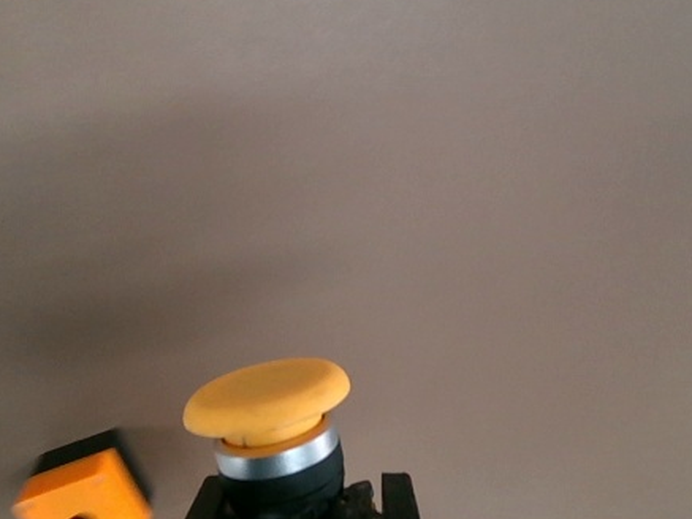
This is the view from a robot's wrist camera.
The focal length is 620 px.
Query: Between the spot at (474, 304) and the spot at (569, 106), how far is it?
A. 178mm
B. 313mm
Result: A. 178mm
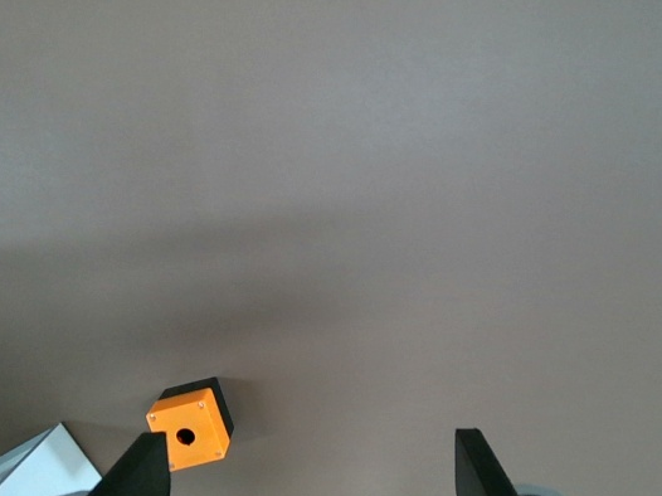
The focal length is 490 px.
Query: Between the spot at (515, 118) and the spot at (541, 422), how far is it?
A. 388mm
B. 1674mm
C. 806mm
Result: A. 388mm
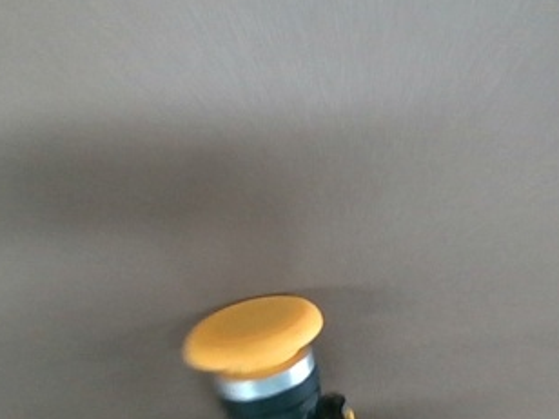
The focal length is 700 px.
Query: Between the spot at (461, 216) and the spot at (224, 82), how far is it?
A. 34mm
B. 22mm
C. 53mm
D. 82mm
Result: D. 82mm
